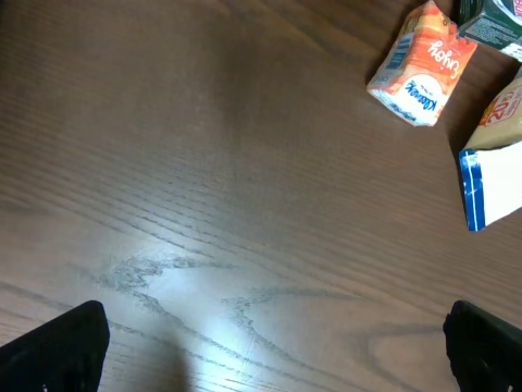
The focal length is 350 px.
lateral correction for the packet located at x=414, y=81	right by 98 millimeters
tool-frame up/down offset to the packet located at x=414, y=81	up by 37 millimeters
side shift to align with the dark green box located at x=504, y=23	right by 156 millimeters
